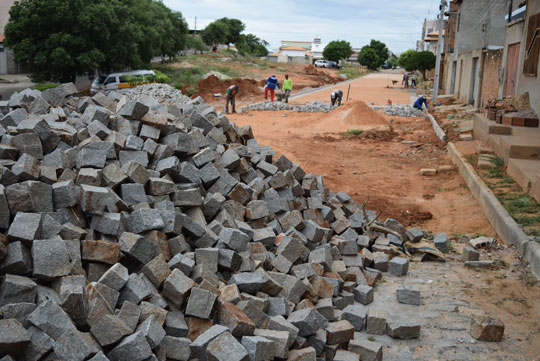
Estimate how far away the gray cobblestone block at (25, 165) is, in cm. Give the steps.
Edges: (11, 168), (39, 168)
Actual span ≈ 26.0 cm
Apparent span = 39 − 11 = 28 px
Focal length ≈ 520 px
Distance = focal length × actual span / apparent span = 520 × 26.0 / 28 = 482.9 cm
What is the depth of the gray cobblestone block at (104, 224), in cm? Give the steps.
Edges: (90, 224), (121, 224)
Actual span ≈ 28.8 cm
Apparent span = 121 − 90 = 31 px
Distance = focal length × actual span / apparent span = 520 × 28.8 / 31 = 483.1 cm
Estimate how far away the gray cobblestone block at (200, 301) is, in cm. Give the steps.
Edges: (204, 288), (195, 317)
Actual span ≈ 24.7 cm
Apparent span = √((204 − 195)² + (317 − 288)²) = 30 px
Distance = focal length × actual span / apparent span = 520 × 24.7 / 30 = 428.1 cm
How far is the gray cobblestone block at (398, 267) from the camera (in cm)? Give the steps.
Edges: (388, 266), (408, 266)
Actual span ≈ 26.9 cm
Apparent span = 408 − 388 = 20 px
Distance = focal length × actual span / apparent span = 520 × 26.9 / 20 = 699.4 cm
